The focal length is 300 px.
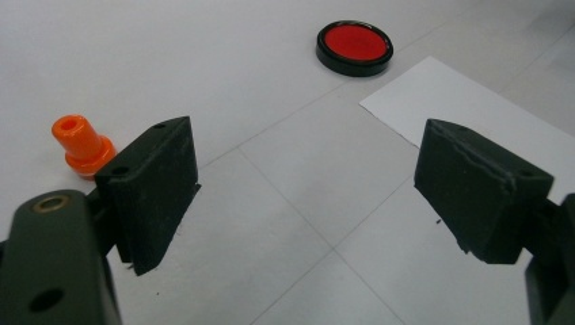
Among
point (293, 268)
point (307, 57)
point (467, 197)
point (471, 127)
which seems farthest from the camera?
point (307, 57)

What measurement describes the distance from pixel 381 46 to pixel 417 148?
106 mm

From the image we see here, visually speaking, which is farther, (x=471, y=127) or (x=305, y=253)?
(x=471, y=127)

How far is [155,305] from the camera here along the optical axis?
14.1cm

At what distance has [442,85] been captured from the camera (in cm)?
25.4

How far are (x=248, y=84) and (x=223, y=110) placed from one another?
0.035 metres

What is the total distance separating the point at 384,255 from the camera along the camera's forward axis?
16.4cm

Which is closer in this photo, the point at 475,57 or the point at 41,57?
the point at 41,57

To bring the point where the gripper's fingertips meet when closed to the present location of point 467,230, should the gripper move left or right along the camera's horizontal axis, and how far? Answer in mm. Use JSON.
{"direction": "right", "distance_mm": 45}

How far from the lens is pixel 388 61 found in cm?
25.4

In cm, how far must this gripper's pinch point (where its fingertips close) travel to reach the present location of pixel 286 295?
8.2

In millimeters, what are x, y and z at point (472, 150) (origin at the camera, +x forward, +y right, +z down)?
(79, 50, -3)

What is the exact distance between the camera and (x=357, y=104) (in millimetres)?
233

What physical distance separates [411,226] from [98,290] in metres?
0.167

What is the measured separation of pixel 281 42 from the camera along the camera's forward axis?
27.5 centimetres

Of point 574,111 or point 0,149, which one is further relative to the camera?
point 574,111

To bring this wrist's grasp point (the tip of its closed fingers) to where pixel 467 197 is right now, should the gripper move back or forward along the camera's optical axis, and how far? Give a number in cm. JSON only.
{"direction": "back", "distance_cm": 2.8}

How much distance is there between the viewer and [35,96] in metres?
0.214

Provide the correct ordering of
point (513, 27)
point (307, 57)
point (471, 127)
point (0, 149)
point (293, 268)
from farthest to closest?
point (513, 27) > point (307, 57) > point (471, 127) > point (0, 149) > point (293, 268)

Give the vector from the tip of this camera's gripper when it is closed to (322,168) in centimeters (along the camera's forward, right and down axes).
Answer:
(8.7, 1.8, 0.9)

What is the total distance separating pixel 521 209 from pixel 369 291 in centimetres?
10.1

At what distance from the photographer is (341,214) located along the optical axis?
0.579 ft

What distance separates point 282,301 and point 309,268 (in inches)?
0.85

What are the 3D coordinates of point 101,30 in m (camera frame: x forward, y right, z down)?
(0.267, -0.170, -0.121)

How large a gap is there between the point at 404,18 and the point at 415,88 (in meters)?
0.116

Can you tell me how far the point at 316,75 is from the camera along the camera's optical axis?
9.90 inches

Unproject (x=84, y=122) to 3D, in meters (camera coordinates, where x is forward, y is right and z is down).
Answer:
(0.160, -0.111, -0.022)
